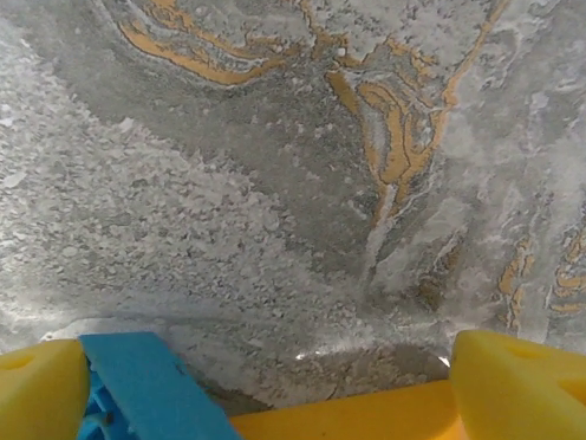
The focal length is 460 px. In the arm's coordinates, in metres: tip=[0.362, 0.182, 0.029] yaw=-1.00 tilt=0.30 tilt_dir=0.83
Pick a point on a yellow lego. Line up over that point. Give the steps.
Yellow lego: pixel (357, 432)
Going straight down, the gripper lands at: (273, 324)
Error right in the picture ≈ 0.018 m
Error up in the picture ≈ -0.016 m
Picture right, in the arm's axes = (cos(yaw), sin(yaw)) = (cos(-1.00), sin(-1.00)) = (0.540, -0.841)
Picture up, in the arm's axes = (-sin(yaw), cos(yaw)) = (0.841, 0.540)
Move = error right * picture right + error up * picture up = 0.018 * (0.540, -0.841) + (-0.016) * (0.841, 0.540) = (-0.004, -0.024) m
Target = tip + move = (0.362, 0.182) + (-0.004, -0.024) = (0.358, 0.158) m
Distance to move = sqrt((-0.004)^2 + (-0.024)^2) = 0.024 m
Lined up before the move (within 0.02 m)? 0.024 >= 0.02, so no
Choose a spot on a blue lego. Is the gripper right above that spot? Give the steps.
Blue lego: pixel (138, 406)
Going straight down, the gripper lands at: (273, 324)
Error right in the picture ≈ -0.023 m
Error up in the picture ≈ -0.002 m
Picture right, in the arm's axes = (cos(yaw), sin(yaw)) = (cos(-1.00), sin(-1.00)) = (0.540, -0.841)
Picture up, in the arm's axes = (-sin(yaw), cos(yaw)) = (0.841, 0.540)
Move = error right * picture right + error up * picture up = -0.023 * (0.540, -0.841) + (-0.002) * (0.841, 0.540) = (-0.014, 0.018) m
Target = tip + move = (0.362, 0.182) + (-0.014, 0.018) = (0.348, 0.200) m
Distance to move = sqrt((-0.014)^2 + 0.018^2) = 0.023 m
Lined up (within 0.02 m)? 0.023 >= 0.02, so no
